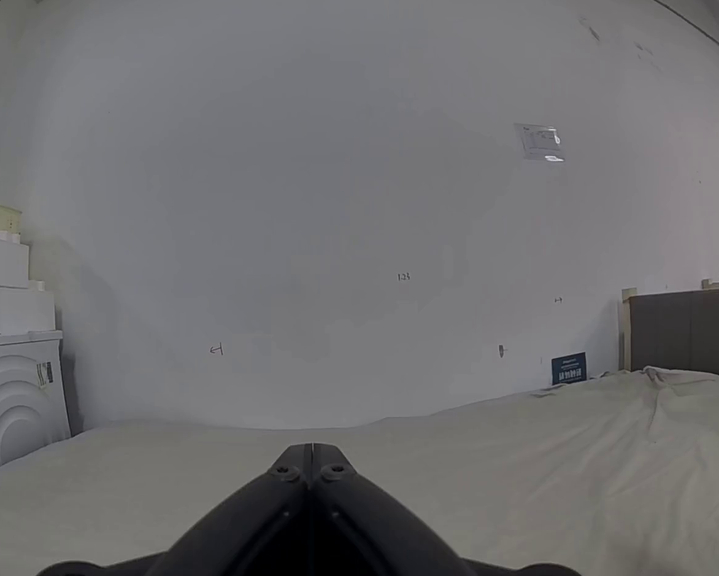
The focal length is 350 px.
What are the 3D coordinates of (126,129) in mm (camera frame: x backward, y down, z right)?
(-1099, -660, -919)

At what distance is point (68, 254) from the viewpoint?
41.17 inches

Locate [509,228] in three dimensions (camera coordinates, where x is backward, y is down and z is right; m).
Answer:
(-1.215, -0.220, 0.559)

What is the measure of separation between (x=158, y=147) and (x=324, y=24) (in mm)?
865

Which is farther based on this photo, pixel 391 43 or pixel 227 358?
pixel 391 43

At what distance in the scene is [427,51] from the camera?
4.086 feet

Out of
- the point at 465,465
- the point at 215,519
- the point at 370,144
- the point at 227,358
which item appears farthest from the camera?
the point at 370,144

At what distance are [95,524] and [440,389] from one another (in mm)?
1045

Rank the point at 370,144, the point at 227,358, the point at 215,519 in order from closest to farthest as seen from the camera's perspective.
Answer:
the point at 215,519, the point at 227,358, the point at 370,144

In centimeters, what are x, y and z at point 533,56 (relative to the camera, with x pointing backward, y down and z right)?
(-130.7, -109.1, 86.7)

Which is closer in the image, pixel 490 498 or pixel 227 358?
pixel 490 498

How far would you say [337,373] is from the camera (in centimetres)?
111.2

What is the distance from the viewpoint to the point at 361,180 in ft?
3.837

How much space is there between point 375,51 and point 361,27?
0.154 meters

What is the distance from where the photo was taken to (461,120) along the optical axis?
123.2cm

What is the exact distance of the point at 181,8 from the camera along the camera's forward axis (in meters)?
1.160

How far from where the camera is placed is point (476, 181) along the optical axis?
1.216 meters

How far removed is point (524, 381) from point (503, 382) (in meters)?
0.091

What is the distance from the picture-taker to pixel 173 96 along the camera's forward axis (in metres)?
1.126

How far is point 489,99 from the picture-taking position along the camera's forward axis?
4.118 feet

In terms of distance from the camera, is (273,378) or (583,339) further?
(583,339)

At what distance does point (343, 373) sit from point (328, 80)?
108.4cm

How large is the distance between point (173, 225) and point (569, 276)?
149.9 centimetres
